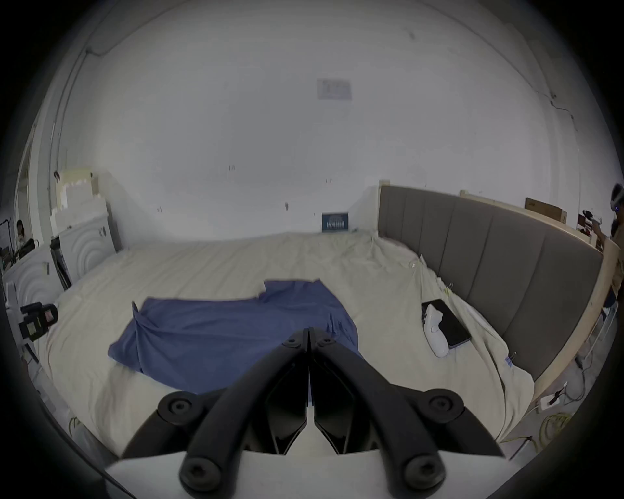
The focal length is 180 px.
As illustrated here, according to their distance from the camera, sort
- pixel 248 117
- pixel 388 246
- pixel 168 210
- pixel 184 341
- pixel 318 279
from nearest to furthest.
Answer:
pixel 184 341
pixel 318 279
pixel 388 246
pixel 248 117
pixel 168 210

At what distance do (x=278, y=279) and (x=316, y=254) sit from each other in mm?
250

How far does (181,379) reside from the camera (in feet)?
0.847

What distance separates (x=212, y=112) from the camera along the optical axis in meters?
0.870

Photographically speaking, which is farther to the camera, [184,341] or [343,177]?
[343,177]

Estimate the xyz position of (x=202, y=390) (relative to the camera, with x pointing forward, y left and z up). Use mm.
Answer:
(250, 214, -276)

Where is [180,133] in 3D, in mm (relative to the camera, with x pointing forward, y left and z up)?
(885, 905, 799)

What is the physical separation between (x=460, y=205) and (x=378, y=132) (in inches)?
33.67

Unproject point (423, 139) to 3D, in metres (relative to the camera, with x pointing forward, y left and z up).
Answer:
(1.022, -0.805, 0.800)

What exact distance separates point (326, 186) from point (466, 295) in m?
0.961

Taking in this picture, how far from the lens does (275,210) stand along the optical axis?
1.150 meters

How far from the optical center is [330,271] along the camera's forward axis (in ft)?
2.197

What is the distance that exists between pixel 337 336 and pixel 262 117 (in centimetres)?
120.6

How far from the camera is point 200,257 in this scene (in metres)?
0.841

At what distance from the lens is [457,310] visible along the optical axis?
38.6 centimetres

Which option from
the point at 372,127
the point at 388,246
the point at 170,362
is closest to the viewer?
the point at 170,362

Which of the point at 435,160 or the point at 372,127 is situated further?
the point at 435,160

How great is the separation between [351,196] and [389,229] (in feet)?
1.176

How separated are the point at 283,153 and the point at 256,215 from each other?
1.417ft

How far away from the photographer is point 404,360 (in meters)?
0.311

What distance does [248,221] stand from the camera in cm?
115.9

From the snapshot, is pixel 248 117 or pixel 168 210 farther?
pixel 168 210

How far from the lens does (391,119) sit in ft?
3.182
